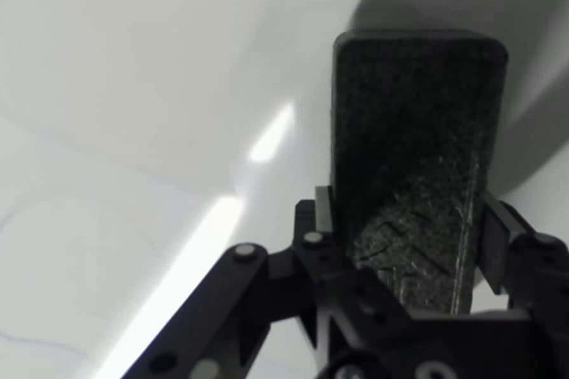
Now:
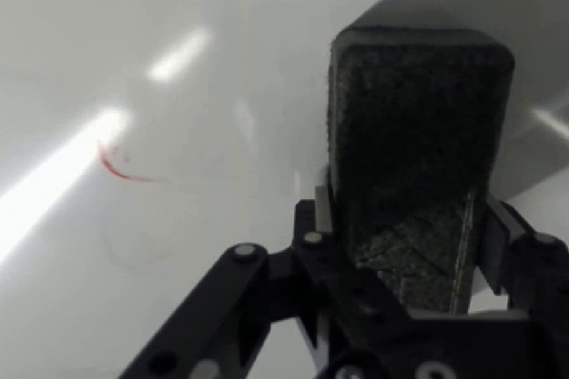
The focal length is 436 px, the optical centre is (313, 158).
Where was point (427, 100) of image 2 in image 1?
moved
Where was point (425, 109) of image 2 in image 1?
moved
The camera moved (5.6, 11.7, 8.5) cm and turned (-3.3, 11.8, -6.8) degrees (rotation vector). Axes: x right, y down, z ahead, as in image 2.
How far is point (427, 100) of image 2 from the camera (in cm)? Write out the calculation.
Match in image 1: it moved, so can't triangulate
Estimated depth ~ 12.8 cm
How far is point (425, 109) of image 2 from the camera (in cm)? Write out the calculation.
Match in image 1: it moved, so can't triangulate
Estimated depth ~ 12.9 cm
